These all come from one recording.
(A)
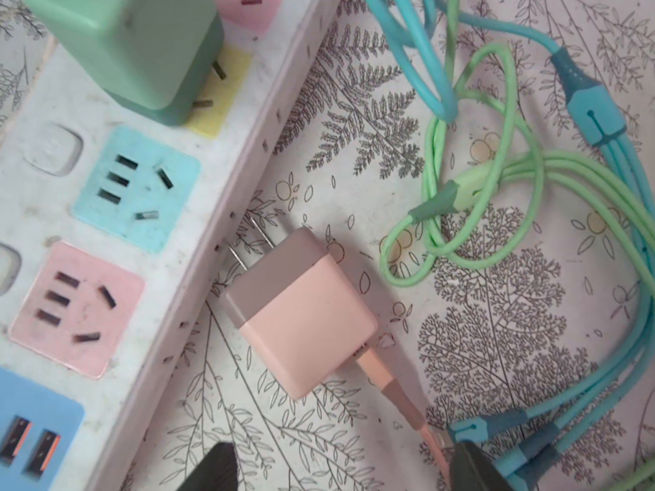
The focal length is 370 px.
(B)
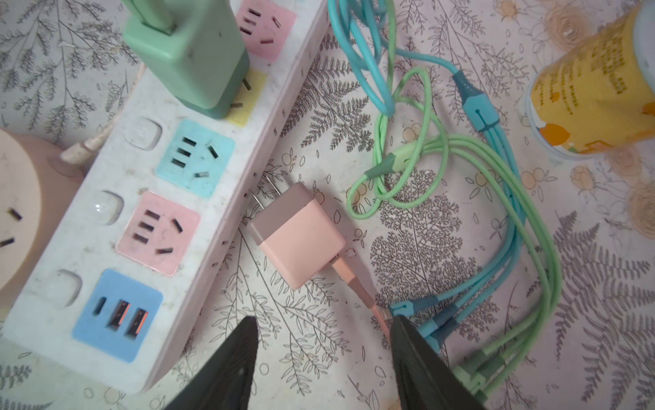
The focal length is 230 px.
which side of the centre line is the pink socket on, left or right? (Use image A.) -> Left.
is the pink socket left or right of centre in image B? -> Left.
